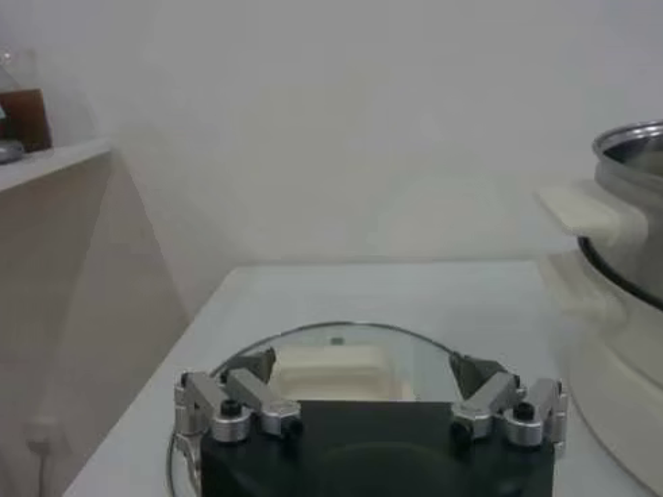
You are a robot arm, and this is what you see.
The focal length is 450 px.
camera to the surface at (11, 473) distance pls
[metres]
1.022
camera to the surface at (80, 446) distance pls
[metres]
0.953
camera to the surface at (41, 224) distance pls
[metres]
0.754
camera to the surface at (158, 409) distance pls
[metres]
0.436
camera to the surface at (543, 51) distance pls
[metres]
0.534
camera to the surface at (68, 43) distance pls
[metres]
0.635
